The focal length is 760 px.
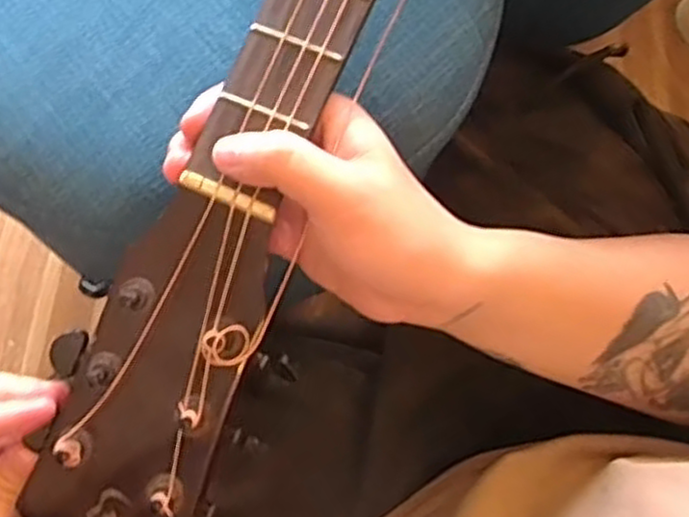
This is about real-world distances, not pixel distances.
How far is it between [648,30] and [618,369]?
1.744ft

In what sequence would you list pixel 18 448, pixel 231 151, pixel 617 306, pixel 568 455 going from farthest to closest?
1. pixel 568 455
2. pixel 617 306
3. pixel 18 448
4. pixel 231 151

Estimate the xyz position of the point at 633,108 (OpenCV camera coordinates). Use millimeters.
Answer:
(217, -115, 573)

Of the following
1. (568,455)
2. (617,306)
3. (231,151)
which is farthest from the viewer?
(568,455)

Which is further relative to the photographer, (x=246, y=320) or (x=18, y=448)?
(x=18, y=448)

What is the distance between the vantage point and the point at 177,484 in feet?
1.085

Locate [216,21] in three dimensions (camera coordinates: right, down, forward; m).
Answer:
(-0.068, -0.124, 0.381)

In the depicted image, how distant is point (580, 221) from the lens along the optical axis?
55.0 centimetres

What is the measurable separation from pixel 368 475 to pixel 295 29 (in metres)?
0.347

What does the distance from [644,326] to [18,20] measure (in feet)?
1.182

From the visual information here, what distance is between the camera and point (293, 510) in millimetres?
547

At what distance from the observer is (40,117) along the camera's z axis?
370mm

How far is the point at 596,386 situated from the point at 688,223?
0.214m

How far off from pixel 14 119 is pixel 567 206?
0.376m

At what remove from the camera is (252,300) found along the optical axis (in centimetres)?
32.5

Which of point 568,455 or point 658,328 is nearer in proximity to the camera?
point 658,328

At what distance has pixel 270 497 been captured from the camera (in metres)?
0.541

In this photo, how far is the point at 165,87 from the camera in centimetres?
37.5

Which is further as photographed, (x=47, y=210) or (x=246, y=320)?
(x=47, y=210)

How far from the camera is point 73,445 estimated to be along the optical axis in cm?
32.8

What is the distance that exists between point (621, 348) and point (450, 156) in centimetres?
22.3

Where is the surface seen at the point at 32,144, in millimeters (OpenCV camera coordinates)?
(-158, -57, 370)

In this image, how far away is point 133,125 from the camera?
37.1 cm
